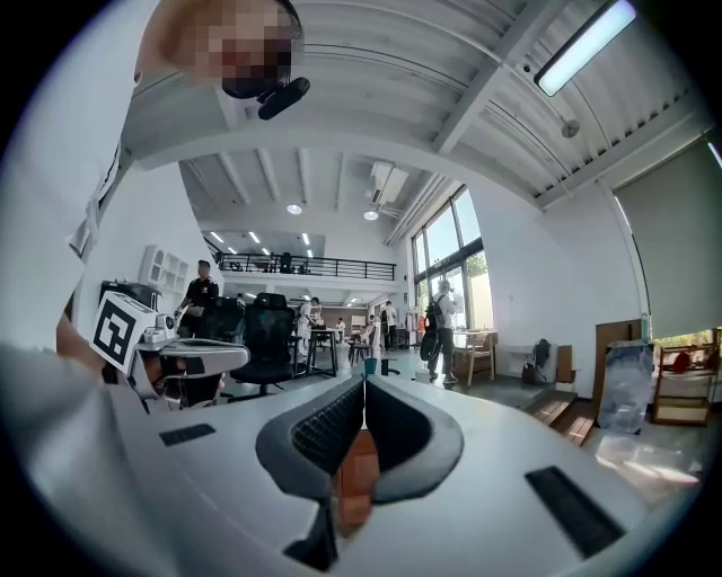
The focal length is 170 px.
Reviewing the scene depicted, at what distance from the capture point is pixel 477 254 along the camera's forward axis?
386.6 centimetres

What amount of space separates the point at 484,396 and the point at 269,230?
30.694 feet

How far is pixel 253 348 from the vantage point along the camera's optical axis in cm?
161.2

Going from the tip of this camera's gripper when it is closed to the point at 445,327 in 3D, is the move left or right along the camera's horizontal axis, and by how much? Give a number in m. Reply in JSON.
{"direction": "right", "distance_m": 1.315}

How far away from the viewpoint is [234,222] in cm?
708.5

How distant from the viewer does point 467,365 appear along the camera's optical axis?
253.1 centimetres

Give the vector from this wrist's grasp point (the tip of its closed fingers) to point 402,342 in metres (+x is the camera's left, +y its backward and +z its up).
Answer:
(-1.629, -6.711, -2.241)

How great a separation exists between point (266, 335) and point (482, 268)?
4.621m

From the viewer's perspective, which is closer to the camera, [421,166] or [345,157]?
[421,166]

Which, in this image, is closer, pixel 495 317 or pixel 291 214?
pixel 495 317

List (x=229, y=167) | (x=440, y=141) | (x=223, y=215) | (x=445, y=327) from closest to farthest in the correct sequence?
(x=440, y=141)
(x=445, y=327)
(x=229, y=167)
(x=223, y=215)

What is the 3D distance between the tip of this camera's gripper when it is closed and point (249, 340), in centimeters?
203.5

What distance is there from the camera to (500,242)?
283.2 centimetres

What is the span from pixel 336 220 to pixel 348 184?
2023 millimetres

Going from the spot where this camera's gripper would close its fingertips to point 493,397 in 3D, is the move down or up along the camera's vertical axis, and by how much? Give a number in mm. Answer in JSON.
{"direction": "down", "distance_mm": 1311}

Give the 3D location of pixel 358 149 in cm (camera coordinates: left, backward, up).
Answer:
(5.3, -144.8, 141.0)

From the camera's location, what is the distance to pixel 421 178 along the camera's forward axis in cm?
539.4

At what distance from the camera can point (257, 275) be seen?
681.5 centimetres

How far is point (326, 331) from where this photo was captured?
9.217 ft

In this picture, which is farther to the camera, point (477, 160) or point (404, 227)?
point (404, 227)

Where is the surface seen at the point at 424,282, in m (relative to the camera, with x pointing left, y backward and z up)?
(-2.416, -6.456, 0.200)

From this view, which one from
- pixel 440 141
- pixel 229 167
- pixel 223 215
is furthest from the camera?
pixel 223 215

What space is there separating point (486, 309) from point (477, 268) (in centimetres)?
108.0

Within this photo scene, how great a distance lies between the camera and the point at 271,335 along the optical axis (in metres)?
1.738

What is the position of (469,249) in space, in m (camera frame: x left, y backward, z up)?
(-2.851, -4.058, 1.014)

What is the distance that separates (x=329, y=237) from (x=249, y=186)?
14.910 ft

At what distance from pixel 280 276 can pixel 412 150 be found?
276.09 inches
